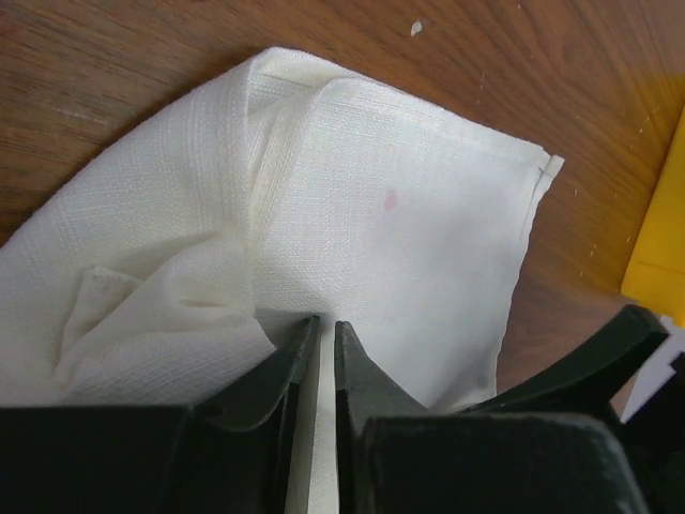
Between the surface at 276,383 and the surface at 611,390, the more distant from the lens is the surface at 611,390.
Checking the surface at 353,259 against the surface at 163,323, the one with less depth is the surface at 163,323.
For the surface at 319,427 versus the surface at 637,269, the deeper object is the surface at 637,269.
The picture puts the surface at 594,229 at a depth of 324mm.
